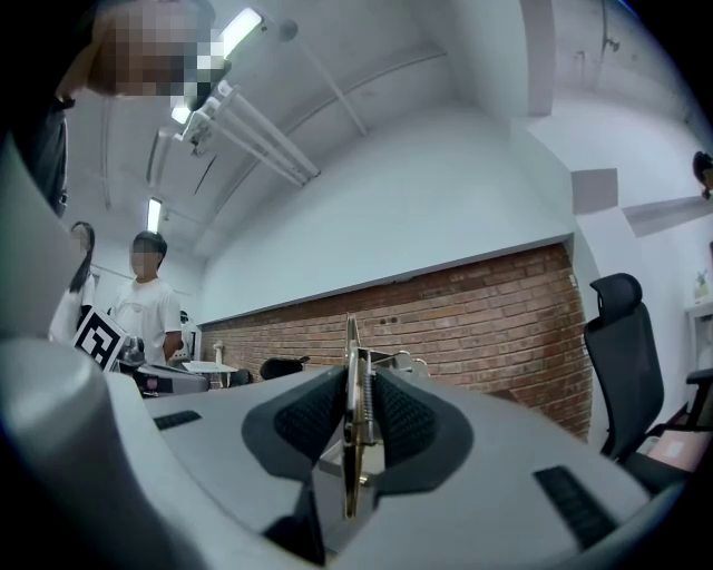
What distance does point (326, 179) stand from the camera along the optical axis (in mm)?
1442

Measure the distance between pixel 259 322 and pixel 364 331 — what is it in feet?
4.226

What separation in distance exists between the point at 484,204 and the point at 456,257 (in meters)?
0.349

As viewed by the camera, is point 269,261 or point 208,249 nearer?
point 269,261

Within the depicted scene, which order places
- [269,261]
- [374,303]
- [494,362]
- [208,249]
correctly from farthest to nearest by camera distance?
[208,249] > [269,261] > [374,303] > [494,362]

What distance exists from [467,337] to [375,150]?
1.561 meters

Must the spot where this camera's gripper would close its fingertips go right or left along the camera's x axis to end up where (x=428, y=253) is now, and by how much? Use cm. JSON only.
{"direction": "right", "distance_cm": 35.1}

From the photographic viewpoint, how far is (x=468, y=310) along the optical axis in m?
0.764

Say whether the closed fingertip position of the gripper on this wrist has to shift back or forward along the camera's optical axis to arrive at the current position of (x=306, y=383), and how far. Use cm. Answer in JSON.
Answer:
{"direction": "back", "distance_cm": 3.4}

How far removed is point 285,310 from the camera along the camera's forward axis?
144.9 centimetres

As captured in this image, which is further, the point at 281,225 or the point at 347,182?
the point at 281,225

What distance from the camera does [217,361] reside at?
1.929 m

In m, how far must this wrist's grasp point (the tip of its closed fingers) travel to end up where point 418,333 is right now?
0.843

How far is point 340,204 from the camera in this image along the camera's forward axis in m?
1.241

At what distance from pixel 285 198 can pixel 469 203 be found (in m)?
1.882

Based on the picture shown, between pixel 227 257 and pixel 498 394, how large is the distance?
11.479ft

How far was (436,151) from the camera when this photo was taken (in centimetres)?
92.8

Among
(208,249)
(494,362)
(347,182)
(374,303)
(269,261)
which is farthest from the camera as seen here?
(208,249)

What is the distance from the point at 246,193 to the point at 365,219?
2.071 meters

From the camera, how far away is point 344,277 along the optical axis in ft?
3.385

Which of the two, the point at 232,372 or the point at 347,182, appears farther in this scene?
the point at 232,372

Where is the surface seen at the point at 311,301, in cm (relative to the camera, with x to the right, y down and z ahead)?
(-39.0, 11.9, 131.1)

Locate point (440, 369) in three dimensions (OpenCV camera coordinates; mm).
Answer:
(405, 418, 755)

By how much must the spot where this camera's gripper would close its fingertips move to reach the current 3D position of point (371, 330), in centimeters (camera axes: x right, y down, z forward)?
(7.5, 21.3, 89.3)

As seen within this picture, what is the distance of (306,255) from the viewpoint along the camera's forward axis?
127.7cm

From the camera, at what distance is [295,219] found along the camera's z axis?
4.965 ft

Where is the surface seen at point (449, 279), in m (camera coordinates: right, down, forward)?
(0.482, -0.034, 0.848)
